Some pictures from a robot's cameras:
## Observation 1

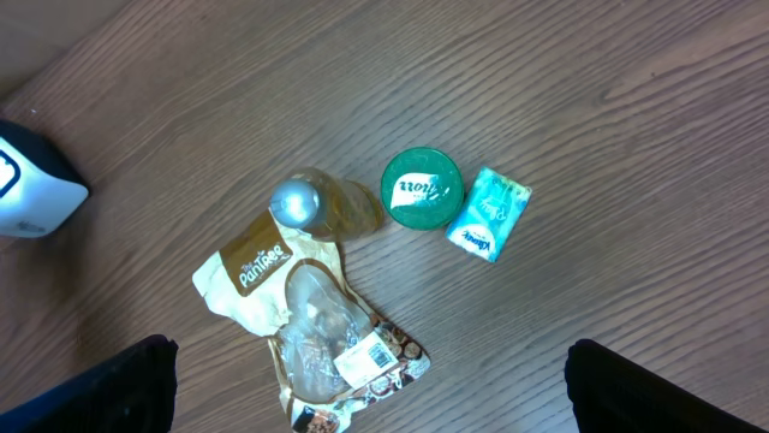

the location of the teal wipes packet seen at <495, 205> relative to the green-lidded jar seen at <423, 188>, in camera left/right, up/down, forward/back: 7.0cm to the right, 1.2cm down and 5.0cm forward
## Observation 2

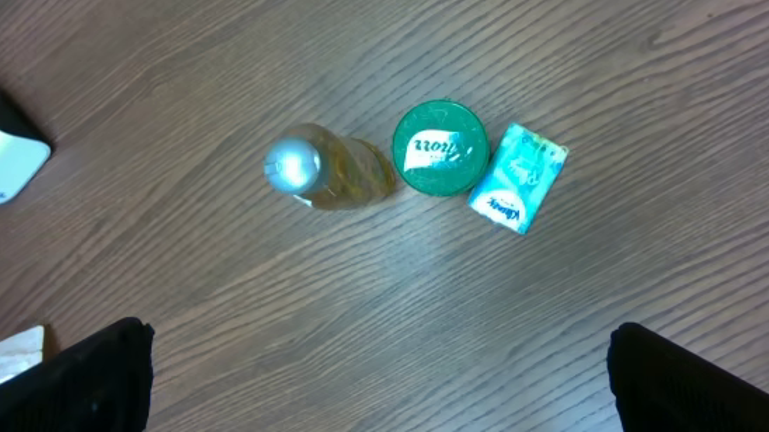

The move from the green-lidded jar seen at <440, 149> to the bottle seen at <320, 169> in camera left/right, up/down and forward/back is 6.8cm to the left, 1.4cm down and 6.1cm back.
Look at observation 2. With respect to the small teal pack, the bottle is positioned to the left in the frame.
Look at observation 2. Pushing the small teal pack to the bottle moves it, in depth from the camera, closer
